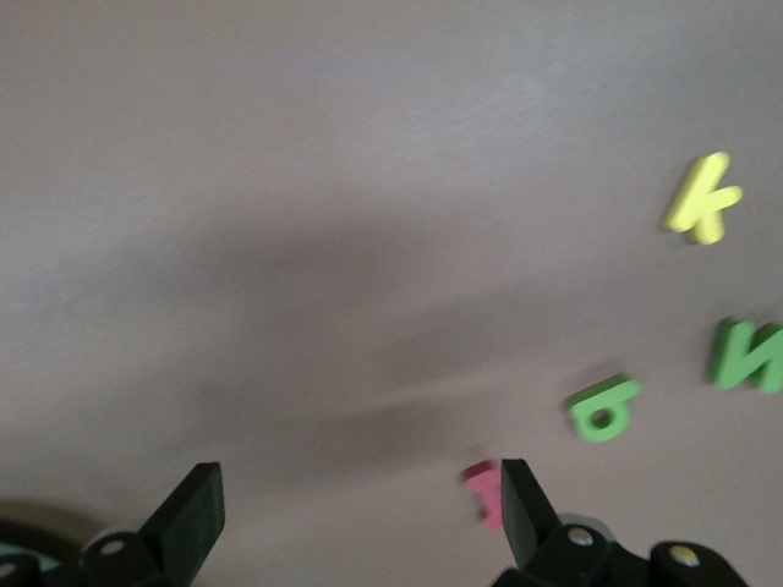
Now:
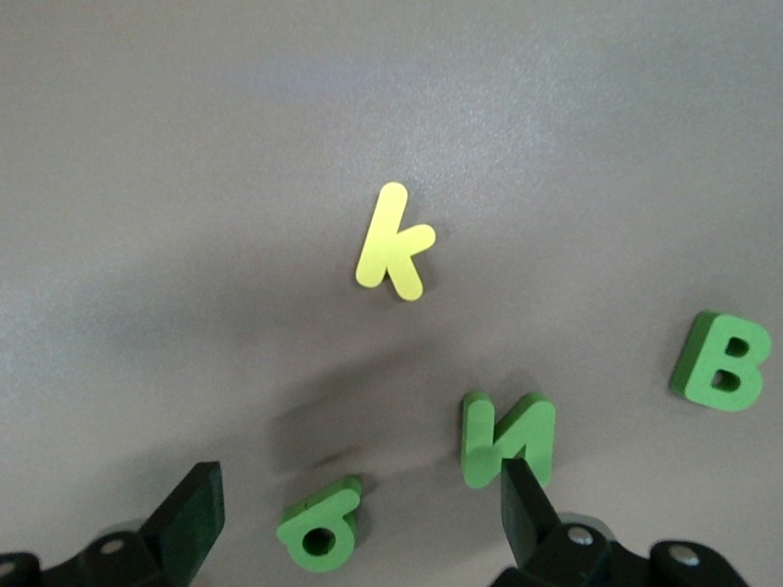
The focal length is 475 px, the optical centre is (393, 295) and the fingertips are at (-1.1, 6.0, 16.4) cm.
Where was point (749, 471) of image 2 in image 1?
out of view
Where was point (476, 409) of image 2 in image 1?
[741, 328]
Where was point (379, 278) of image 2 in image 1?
[689, 225]
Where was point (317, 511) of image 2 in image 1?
[605, 396]
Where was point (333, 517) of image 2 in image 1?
[617, 401]
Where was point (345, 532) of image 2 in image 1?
[623, 411]
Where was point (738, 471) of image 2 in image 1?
out of view
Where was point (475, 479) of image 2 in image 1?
[728, 381]
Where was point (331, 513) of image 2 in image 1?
[615, 398]
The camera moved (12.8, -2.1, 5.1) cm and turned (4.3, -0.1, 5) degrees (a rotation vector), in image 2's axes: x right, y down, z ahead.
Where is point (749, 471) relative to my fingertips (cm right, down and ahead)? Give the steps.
Same point in image 1: out of view, so can't triangulate
Depth ≈ 16.8 cm
Right of the camera = (x − centre x) × depth ÷ focal length = (749 − 393) × 16.8 ÷ 475 = 12.6 cm
Down from the camera = (y − centre y) × depth ÷ focal length = (471 − 295) × 16.8 ÷ 475 = 6.2 cm
From the fingertips = (right, down, depth) − fingertips = (12.6, 6.2, 16.8) − (-1.1, 6.0, 16.4) = (13.7, 0.2, 0.4) cm
Is that point where the fingertips would close? no
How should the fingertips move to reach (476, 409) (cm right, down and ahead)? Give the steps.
Same point in image 1: (741, 328)
Lens distortion: small
Without the rotation = (741, 328) rotated by (-4.3, 0.1, -5) degrees = (747, 333)
Parallax in x = 747 − 476 = 271 px
Pixels from centre = 747 − 393 = 354 px
Depth = (focal length × move right − pixels from centre × move ahead) ÷ parallax = (475 × 12.8 − 354 × 5.1) ÷ 271 = (6080 − 1805.4) ÷ 271 = 4274.6 ÷ 271 = 15.8 cm
Right of the camera = (x − centre x) × depth ÷ focal length = (476 − 393) × 15.8 ÷ 475 = 2.8 cm
Down from the camera = (y − centre y) × depth ÷ focal length = (409 − 295) × 15.8 ÷ 475 = 3.8 cm
From the fingertips = (right, down, depth) − fingertips = (2.8, 3.8, 15.8) − (-1.1, 6.0, 16.4) = (3.9, -2.2, -0.6) cm
Is that point where the fingertips would close? no
